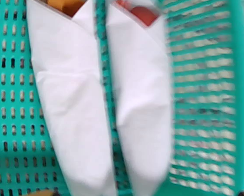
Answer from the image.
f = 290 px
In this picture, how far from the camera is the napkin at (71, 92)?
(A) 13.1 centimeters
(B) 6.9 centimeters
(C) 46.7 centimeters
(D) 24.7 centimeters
(D)
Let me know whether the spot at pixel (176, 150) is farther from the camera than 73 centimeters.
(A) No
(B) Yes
(A)
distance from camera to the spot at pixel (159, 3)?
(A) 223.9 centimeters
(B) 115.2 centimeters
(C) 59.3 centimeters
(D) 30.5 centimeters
(D)
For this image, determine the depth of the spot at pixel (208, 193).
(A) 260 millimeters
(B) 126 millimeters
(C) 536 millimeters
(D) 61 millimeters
(A)
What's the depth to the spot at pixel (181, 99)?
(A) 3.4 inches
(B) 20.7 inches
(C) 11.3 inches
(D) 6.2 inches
(C)
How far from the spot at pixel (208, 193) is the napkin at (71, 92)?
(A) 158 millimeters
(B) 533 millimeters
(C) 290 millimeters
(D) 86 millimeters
(A)
